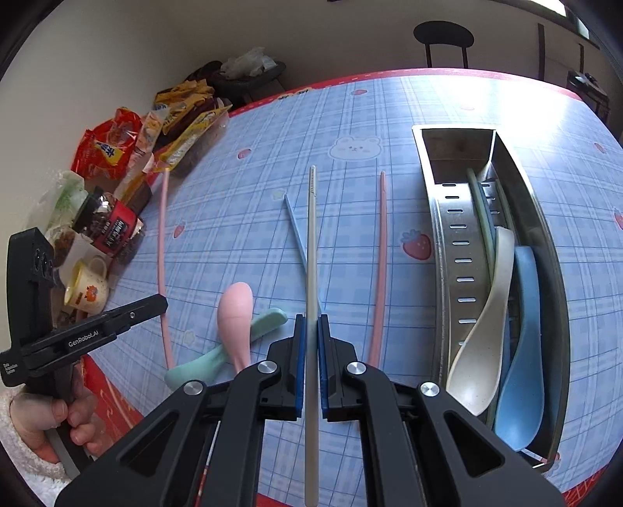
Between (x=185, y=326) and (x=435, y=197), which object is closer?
(x=435, y=197)

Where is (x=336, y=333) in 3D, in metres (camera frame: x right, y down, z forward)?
(0.020, 0.056, 0.175)

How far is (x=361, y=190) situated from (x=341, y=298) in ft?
0.37

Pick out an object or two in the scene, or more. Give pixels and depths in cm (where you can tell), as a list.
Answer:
- bench (254, 79): 76.3 cm
- cream spoon (483, 332): 12.2 cm
- blue spoon (524, 351)
- tray (448, 218): 18.0 cm
- beige chopstick (312, 242)

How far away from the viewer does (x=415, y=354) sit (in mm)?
146

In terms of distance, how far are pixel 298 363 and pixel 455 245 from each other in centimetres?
15.6

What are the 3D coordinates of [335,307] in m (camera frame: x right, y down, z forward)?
(0.020, 0.037, 0.185)

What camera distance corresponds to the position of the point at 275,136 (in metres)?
0.35

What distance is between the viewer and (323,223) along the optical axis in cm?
22.8

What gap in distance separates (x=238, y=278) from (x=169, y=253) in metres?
0.15

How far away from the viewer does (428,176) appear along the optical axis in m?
0.16

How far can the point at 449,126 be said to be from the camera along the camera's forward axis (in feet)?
0.58

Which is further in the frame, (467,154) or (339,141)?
(339,141)

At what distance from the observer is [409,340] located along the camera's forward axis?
5.98 inches

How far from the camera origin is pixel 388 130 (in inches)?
10.26

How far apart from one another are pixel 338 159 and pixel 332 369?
244mm

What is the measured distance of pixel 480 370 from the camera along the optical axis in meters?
0.11

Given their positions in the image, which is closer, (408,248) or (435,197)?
(435,197)
